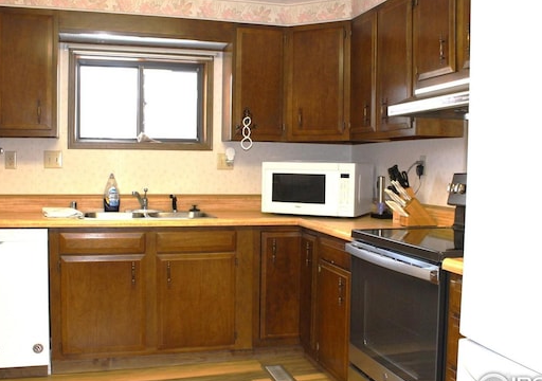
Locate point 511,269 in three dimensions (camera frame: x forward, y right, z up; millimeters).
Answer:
(1173, 470, -154)

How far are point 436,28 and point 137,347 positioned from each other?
2.31 meters

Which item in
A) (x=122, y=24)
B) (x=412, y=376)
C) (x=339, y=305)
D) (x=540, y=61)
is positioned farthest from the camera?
(x=122, y=24)

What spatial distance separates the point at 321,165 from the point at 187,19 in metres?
1.24

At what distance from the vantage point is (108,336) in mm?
3335

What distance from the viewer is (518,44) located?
3.81 ft

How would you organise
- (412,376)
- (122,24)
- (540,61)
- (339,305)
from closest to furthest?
(540,61)
(412,376)
(339,305)
(122,24)

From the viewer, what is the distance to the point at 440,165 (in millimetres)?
3262

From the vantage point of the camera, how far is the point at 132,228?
3.33 m

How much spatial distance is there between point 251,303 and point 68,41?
200 centimetres

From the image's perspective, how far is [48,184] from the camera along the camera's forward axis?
3828mm

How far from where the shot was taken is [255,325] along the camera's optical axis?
356cm

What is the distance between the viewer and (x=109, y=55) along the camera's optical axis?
12.9 ft

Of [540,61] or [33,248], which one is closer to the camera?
[540,61]

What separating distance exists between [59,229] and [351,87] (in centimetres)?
189

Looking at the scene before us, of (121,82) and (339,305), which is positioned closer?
(339,305)

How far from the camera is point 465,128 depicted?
2.99 metres

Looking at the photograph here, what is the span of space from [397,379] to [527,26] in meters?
1.55

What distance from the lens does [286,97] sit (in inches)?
151

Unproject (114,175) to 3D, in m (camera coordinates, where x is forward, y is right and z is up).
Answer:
(3.92, -1.02, 0.10)

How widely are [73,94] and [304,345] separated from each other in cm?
215

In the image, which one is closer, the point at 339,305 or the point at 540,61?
the point at 540,61

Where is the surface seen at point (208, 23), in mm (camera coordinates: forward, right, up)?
(3785, -395, 1044)
